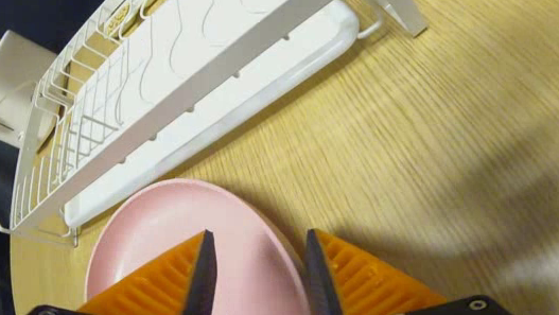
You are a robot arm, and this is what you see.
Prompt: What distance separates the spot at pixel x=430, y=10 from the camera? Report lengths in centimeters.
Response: roughly 18.5 cm

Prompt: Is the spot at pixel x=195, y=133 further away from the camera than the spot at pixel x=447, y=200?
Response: yes

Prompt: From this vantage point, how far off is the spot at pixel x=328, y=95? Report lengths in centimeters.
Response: roughly 21.5 cm

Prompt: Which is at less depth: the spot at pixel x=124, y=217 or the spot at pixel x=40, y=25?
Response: the spot at pixel x=124, y=217

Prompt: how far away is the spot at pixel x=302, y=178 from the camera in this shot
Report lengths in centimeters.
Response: roughly 20.6 cm

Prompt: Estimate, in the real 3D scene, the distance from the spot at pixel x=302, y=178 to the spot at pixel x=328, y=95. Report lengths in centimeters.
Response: roughly 6.2 cm

